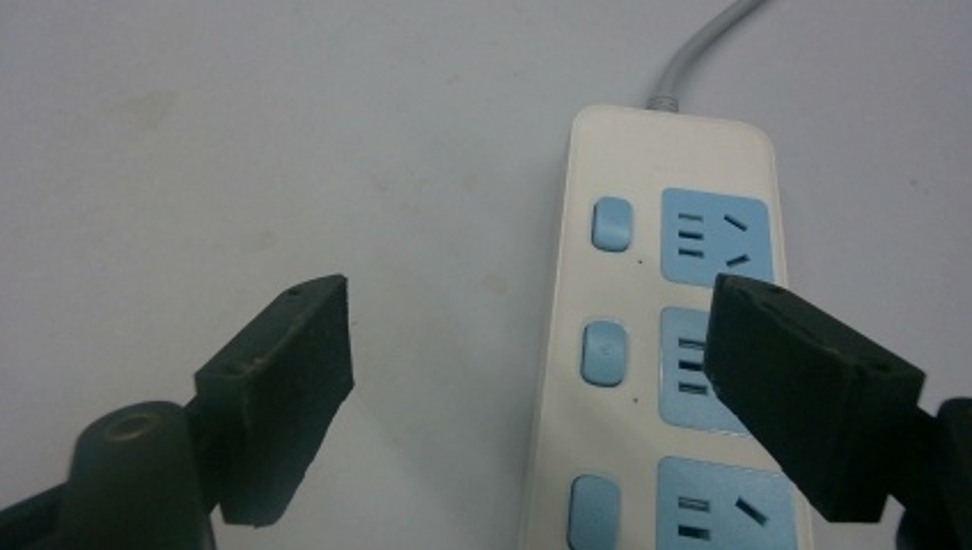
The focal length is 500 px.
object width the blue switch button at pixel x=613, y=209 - 1.2cm
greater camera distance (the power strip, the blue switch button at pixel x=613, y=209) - The blue switch button
